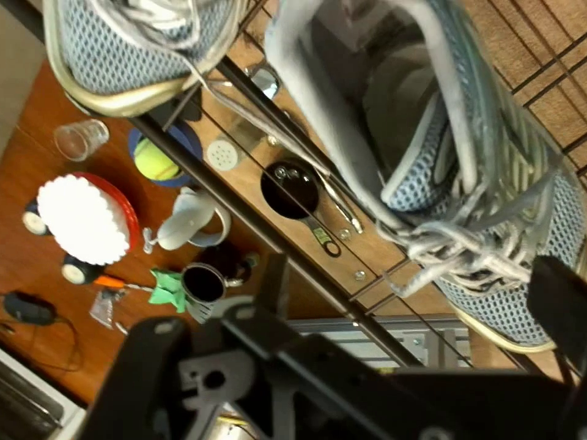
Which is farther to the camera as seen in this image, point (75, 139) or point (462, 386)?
point (75, 139)

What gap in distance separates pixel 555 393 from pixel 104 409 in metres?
0.09

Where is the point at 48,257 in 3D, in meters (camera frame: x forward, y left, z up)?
(0.871, 0.456, -0.071)

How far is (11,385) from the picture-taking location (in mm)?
990

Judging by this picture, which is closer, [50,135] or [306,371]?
[306,371]

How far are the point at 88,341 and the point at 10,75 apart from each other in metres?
1.14

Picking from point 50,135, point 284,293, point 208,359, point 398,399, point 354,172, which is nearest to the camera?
point 398,399

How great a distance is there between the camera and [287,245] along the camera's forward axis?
344 millimetres

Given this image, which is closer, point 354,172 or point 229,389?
point 229,389

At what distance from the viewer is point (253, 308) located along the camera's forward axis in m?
0.12

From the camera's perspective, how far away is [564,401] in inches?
3.23

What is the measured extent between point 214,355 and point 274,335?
0.02 m

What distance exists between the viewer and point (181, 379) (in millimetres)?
107

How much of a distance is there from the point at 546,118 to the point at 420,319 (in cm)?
37.4

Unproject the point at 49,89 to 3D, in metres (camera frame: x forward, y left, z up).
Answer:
(0.695, 0.362, 0.194)

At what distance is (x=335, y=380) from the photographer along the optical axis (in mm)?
84

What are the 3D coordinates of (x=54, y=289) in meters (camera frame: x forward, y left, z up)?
(0.911, 0.466, -0.136)

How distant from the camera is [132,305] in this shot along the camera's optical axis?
87.0 cm

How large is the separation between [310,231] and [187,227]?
0.18 metres

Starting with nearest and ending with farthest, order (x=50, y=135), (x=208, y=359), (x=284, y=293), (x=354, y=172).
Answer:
(x=208, y=359) < (x=284, y=293) < (x=354, y=172) < (x=50, y=135)

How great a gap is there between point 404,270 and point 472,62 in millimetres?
523

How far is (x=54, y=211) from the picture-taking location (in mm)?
716

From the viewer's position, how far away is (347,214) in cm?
64.7
